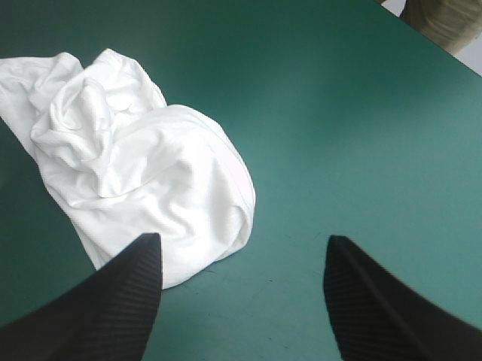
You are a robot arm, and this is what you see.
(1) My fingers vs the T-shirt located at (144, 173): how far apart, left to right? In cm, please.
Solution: left 10.4 centimetres
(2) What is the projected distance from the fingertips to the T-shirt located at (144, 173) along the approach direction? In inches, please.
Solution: approx. 10.4 inches
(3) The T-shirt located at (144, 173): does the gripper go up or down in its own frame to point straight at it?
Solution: down
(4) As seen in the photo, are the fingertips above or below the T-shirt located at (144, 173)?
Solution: below
